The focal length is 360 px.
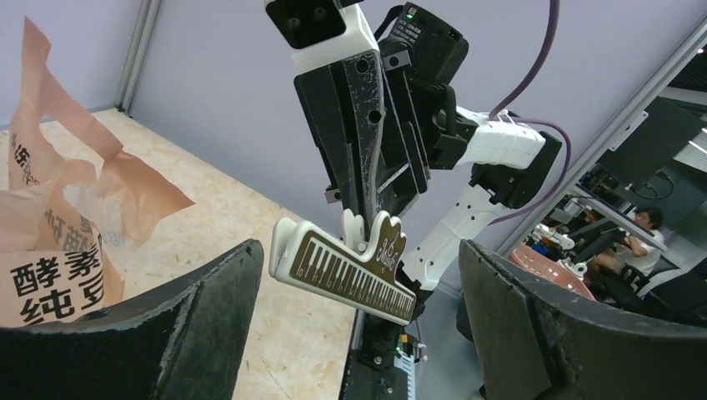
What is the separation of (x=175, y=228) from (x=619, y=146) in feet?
3.48

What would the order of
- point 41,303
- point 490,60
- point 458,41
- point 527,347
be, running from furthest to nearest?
point 490,60 > point 458,41 > point 41,303 > point 527,347

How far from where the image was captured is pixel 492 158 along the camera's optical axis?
17.94 inches

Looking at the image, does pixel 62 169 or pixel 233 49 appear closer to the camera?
pixel 62 169

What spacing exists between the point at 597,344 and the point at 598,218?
161.9 cm

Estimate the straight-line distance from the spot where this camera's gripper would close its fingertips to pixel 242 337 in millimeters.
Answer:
55

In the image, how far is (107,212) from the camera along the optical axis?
11.15 inches

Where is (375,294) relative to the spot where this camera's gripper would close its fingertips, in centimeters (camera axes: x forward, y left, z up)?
(2.2, -0.8, -2.6)

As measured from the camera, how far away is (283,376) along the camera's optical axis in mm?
519

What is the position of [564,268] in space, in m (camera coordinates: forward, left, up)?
(1.167, -0.671, -0.224)

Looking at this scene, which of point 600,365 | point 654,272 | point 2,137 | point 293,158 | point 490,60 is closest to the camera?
point 600,365

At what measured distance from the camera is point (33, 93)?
0.864 feet

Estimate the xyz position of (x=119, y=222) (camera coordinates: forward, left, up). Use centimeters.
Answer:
(30.8, 20.7, -1.9)

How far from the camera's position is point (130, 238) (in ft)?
1.14

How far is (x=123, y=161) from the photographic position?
1.019ft

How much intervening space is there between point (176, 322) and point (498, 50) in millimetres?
829

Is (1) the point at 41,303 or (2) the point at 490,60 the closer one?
(1) the point at 41,303

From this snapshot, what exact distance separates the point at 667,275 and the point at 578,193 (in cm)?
402.2

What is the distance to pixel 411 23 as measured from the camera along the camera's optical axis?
0.28 m

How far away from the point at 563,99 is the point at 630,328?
2.840 ft

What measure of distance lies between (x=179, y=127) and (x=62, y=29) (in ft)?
1.02

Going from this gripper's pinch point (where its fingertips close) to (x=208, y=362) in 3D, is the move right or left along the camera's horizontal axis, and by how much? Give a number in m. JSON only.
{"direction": "left", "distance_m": 0.041}

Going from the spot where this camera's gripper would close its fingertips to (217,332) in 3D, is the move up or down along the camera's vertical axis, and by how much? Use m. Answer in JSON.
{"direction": "down", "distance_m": 0.019}

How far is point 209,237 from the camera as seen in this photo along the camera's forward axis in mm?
669

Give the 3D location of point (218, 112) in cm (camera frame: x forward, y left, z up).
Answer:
(90.1, 35.5, 22.1)

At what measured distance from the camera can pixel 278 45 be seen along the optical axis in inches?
32.48
